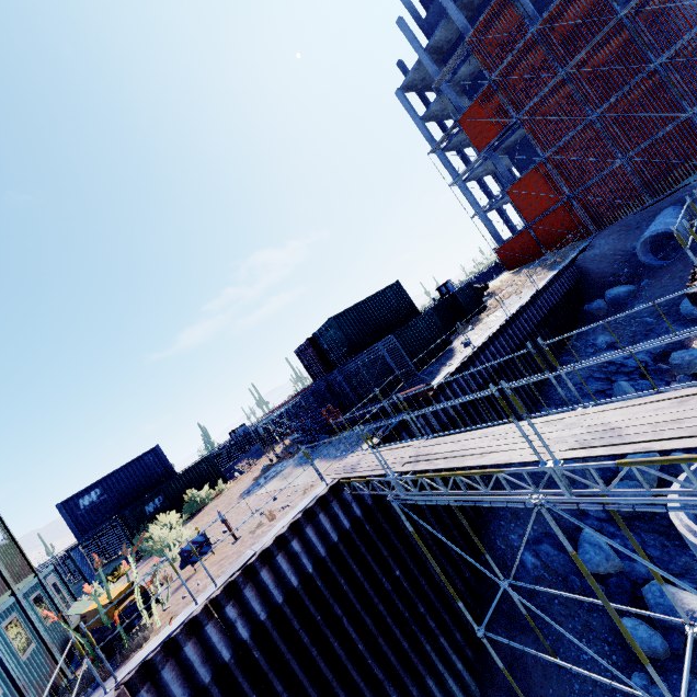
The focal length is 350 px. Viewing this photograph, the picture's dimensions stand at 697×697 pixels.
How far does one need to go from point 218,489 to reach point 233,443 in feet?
21.1

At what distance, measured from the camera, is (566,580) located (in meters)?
10.8

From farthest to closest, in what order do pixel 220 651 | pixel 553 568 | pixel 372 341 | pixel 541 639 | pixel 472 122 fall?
pixel 472 122
pixel 372 341
pixel 553 568
pixel 541 639
pixel 220 651

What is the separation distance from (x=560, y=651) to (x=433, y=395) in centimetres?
812

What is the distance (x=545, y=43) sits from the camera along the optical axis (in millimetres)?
26507

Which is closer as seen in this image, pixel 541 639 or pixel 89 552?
pixel 541 639

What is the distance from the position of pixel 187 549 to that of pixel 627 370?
1969 centimetres

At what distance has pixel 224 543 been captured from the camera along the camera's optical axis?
1189cm

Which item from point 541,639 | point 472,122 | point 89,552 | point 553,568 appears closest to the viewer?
point 541,639

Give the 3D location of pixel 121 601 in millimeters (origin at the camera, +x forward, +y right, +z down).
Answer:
(8717, -5673, 6304)

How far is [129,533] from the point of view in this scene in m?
22.9

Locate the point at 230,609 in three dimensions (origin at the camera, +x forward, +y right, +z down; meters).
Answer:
(8.21, -2.77, 6.14)

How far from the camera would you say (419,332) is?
64.7 feet

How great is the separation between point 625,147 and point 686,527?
1177 inches

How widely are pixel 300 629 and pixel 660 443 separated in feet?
29.3

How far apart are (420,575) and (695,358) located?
1370 centimetres

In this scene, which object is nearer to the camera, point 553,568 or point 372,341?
point 553,568

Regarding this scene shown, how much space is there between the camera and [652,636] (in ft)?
27.9

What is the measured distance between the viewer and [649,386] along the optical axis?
15.1 meters

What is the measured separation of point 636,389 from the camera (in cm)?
1482

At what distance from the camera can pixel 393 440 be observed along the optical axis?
1203 cm

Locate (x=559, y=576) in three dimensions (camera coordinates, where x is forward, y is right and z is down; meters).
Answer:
(10.94, 6.57, 7.12)

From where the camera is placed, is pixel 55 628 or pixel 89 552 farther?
pixel 89 552
